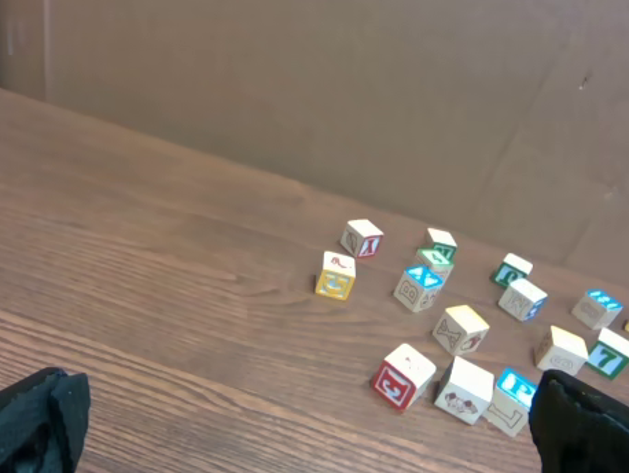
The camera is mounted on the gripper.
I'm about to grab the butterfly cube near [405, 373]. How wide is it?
3.3 cm
